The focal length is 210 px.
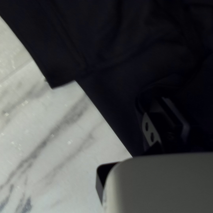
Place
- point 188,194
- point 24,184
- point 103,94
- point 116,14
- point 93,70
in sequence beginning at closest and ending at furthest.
point 188,194 < point 116,14 < point 93,70 < point 103,94 < point 24,184

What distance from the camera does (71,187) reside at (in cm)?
25.7

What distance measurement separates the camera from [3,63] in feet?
0.571

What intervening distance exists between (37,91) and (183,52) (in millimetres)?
142

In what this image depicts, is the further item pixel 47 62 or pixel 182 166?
pixel 47 62

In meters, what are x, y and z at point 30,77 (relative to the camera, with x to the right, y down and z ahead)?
(-0.071, -0.027, 0.186)

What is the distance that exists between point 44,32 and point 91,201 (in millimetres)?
220

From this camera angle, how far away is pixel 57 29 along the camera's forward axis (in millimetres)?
168

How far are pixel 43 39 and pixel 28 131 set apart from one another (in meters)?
0.095

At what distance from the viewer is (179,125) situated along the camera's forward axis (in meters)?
0.124

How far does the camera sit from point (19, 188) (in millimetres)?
237

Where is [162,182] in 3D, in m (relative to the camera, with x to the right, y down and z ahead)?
(0.018, 0.026, 0.073)

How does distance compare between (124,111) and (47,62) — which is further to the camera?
(124,111)

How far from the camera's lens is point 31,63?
181 mm

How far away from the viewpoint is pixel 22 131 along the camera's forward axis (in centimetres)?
20.7

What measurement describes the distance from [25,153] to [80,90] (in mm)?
95

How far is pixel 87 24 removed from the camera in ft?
0.549

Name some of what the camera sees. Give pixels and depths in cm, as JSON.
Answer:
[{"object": "t-shirt", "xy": [116, 75], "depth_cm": 20.2}]
